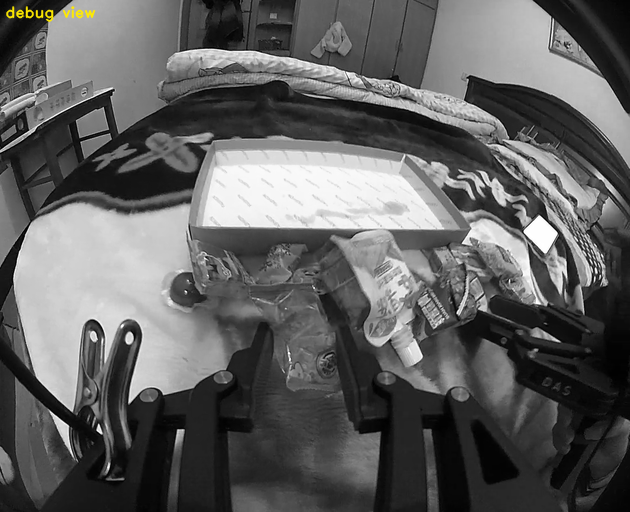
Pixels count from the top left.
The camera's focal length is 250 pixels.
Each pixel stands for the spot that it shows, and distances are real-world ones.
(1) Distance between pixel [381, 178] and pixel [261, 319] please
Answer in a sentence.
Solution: Taking depth into account, pixel [381, 178] and pixel [261, 319] are 26.6 centimetres apart.
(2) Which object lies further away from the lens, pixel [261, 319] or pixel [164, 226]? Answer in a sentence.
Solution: Out of pixel [261, 319] and pixel [164, 226], the one further from the camera is pixel [164, 226].
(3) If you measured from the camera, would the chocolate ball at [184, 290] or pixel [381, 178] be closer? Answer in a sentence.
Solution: In this photo, of the chocolate ball at [184, 290] and pixel [381, 178], the one closer to the camera is the chocolate ball at [184, 290].
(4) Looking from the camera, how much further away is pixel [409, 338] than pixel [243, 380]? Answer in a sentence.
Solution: In this image, pixel [409, 338] is behind pixel [243, 380] by roughly 7.4 centimetres.
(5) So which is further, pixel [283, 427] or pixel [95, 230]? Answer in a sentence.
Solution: Of pixel [283, 427] and pixel [95, 230], the more remote from the camera is pixel [95, 230].
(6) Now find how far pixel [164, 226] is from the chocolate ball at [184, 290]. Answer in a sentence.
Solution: The distance of the chocolate ball at [184, 290] from pixel [164, 226] is about 8.9 centimetres.
